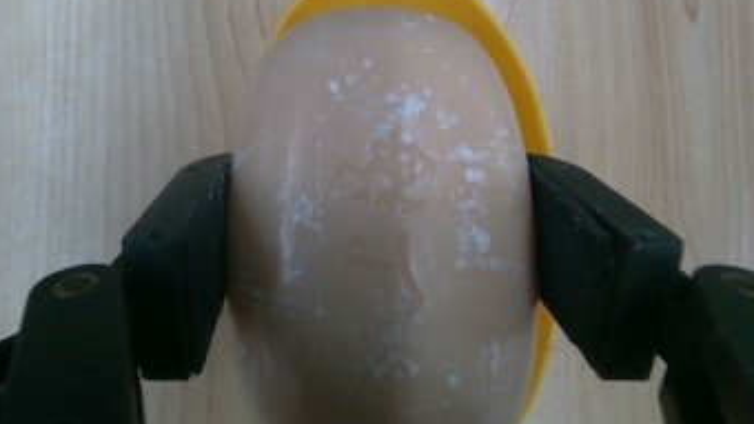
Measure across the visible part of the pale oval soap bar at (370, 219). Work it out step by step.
Physical size ≈ 4.9 cm
Edge pixels: (231, 219), (531, 219)
Size in the image = 531 − 231 = 300 px
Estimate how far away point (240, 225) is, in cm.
7.7
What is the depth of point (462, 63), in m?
0.079
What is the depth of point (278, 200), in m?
0.071
